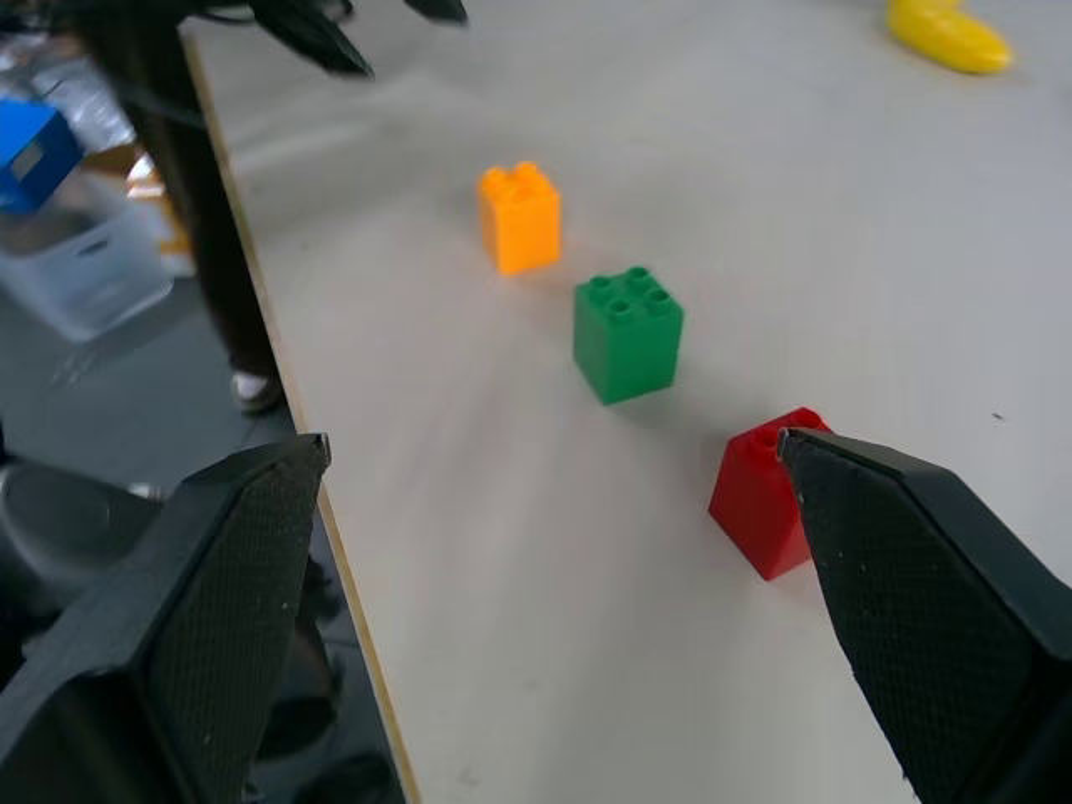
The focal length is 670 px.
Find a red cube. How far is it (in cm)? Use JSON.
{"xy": [754, 503], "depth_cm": 20.2}
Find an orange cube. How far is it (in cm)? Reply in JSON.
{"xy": [520, 200], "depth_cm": 30.6}
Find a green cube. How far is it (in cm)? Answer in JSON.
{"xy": [627, 319], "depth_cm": 24.3}
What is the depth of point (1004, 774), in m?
0.061
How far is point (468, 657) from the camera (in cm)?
20.0
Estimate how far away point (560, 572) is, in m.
0.217
